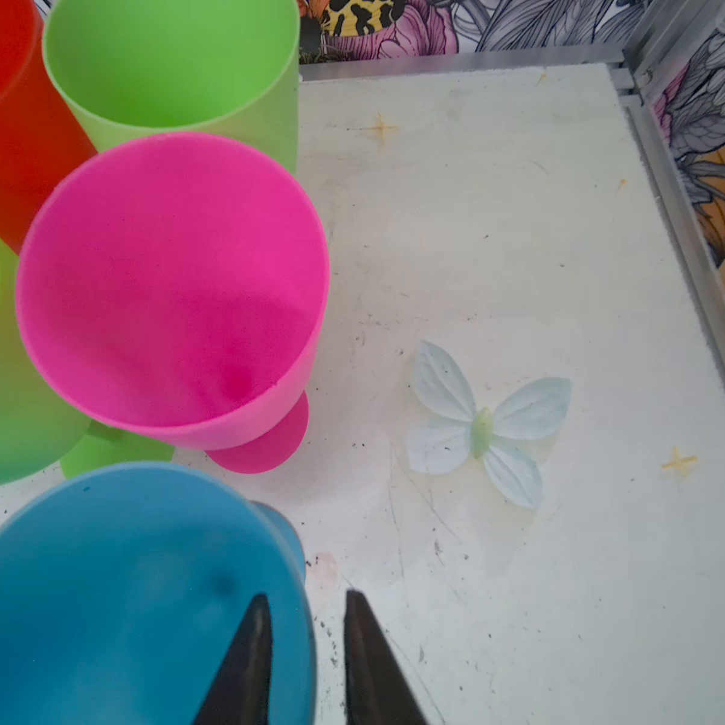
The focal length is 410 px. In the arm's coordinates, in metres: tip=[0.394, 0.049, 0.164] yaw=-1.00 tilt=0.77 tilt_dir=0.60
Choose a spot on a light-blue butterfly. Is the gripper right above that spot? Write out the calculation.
Light-blue butterfly: pixel (469, 431)
Spot straight below the gripper: (309, 555)
Gap right in the image ~ 0.104 m
Gap up in the image ~ 0.069 m
Image right, in the arm's axes = (cos(yaw), sin(yaw)) = (cos(-1.00), sin(-1.00)) = (0.540, -0.841)
Image up, in the arm's axes = (-sin(yaw), cos(yaw)) = (0.841, 0.540)
Move = gap right * image right + gap up * image up = 0.104 * (0.540, -0.841) + 0.069 * (0.841, 0.540) = (0.114, -0.050) m
Goal = tip + move = (0.394, 0.049) + (0.114, -0.050) = (0.508, -0.001) m
Length of the move = sqrt(0.114**2 + (-0.050)**2) = 0.124 m
Lined up (within 0.02 m)? 0.124 >= 0.02, so no
